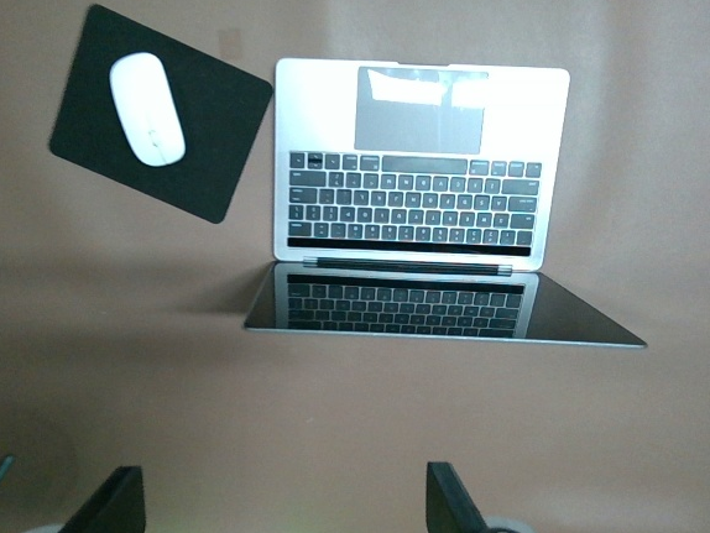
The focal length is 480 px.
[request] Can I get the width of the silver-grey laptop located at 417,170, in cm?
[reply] 30.3 cm.
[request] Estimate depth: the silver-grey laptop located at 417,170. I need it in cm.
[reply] 51.6 cm.
